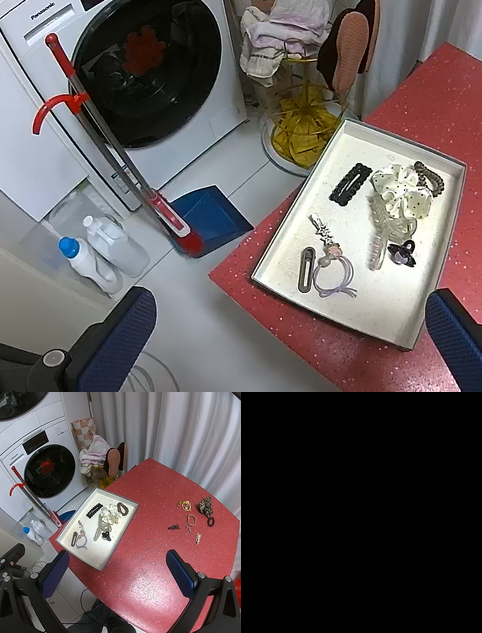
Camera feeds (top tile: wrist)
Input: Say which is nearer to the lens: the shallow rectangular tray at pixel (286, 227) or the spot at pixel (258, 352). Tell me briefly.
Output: That's the shallow rectangular tray at pixel (286, 227).
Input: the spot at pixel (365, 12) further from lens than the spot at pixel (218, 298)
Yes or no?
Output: no
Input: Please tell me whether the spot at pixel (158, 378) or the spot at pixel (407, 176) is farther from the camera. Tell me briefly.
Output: My answer is the spot at pixel (158, 378).
